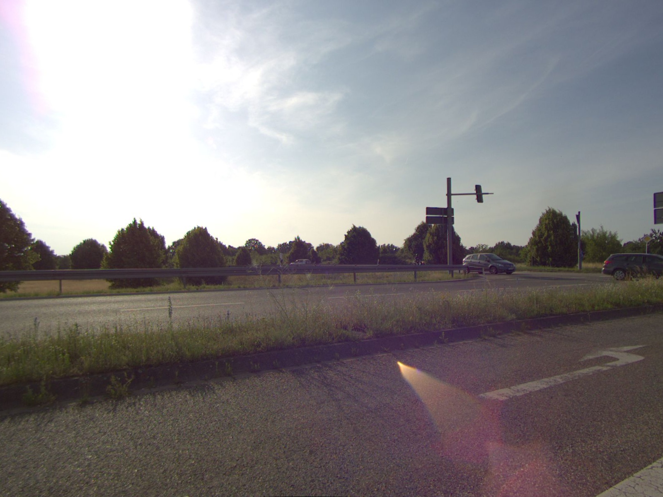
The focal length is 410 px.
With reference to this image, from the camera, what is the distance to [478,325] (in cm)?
760

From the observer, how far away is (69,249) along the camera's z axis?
2940 inches

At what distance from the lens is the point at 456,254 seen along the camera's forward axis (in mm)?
61548

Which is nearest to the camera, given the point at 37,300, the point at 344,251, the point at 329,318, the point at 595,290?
the point at 329,318

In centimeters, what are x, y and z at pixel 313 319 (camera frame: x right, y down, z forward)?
(-30, 113, 668)

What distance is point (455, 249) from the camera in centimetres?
6141

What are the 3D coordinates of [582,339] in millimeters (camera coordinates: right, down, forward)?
(4222, 1484, 7101)

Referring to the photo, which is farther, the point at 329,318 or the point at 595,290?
the point at 595,290

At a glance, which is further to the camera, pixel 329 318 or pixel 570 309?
pixel 570 309

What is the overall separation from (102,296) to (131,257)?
1935 centimetres

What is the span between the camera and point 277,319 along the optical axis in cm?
679

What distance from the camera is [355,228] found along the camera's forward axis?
239ft

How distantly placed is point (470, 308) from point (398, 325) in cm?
207

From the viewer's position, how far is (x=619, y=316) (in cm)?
975

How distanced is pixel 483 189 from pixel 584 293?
79.4 feet

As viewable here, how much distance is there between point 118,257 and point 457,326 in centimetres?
2822

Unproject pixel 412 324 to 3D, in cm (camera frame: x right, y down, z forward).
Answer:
(140, 127, 717)

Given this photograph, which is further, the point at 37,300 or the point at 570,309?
the point at 37,300

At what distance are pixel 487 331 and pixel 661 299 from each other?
7.57 m

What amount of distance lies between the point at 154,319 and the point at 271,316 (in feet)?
10.4

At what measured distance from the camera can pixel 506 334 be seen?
291 inches

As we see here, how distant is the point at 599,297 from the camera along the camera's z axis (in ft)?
36.0

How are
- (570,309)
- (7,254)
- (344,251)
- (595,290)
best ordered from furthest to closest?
(344,251) > (7,254) > (595,290) > (570,309)
